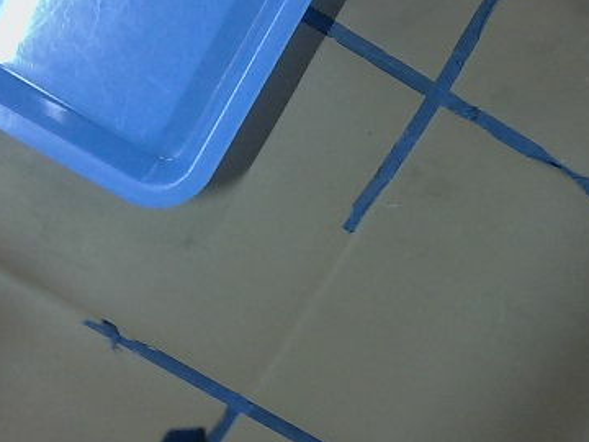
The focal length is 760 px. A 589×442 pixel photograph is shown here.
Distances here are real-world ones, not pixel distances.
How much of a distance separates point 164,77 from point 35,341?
19.4cm

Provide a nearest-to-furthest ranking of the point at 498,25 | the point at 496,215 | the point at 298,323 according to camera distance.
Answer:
1. the point at 498,25
2. the point at 496,215
3. the point at 298,323

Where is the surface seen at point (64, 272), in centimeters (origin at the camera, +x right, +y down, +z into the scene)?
(-14.4, 3.2, 50.5)

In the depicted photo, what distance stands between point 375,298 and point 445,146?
0.351ft

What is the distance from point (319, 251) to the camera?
0.481 metres

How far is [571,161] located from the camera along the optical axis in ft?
1.463

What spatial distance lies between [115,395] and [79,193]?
13.6 centimetres

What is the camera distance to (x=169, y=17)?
0.453 metres

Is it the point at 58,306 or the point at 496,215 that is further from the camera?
the point at 58,306

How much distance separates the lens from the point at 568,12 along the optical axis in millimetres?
423

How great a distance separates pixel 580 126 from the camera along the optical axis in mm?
440

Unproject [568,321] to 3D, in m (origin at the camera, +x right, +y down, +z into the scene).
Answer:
(0.174, 0.064, 0.473)

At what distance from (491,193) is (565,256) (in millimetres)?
62

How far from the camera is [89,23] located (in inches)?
18.10

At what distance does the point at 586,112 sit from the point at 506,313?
13.6cm

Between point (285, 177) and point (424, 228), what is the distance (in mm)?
92

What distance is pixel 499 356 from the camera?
485 mm

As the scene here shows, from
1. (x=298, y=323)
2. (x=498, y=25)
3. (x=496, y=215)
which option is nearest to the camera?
(x=498, y=25)

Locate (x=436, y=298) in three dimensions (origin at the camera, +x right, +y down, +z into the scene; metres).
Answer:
(0.090, 0.049, 0.480)

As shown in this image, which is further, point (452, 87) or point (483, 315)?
point (483, 315)

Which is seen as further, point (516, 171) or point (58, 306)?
point (58, 306)

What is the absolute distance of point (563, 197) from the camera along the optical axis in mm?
453

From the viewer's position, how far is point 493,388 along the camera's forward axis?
0.492m
